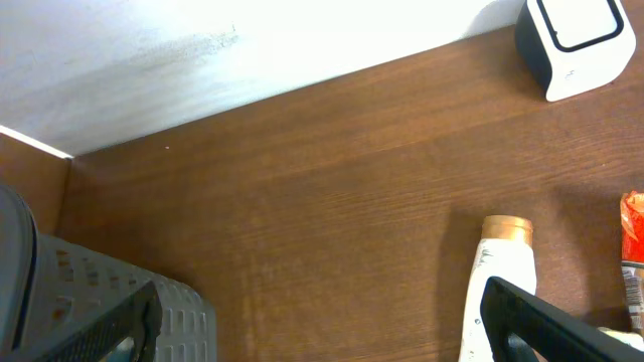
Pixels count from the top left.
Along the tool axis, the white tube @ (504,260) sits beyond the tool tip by 19 cm.
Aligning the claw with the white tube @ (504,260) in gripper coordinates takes 18 cm to the right and 14 cm down.
